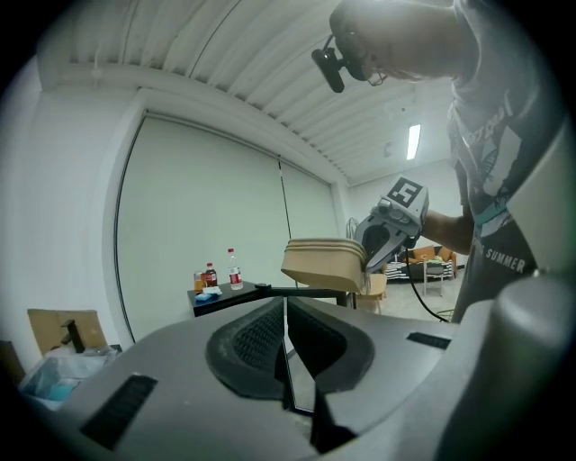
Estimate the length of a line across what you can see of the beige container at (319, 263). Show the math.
Actual size ~ 14.8 cm
Edge pixels: (283, 265), (364, 265)
Apparent size = 364 - 283 = 81 px
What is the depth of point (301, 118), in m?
1.627
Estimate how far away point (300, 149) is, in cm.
204.1
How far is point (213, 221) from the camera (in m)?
1.110
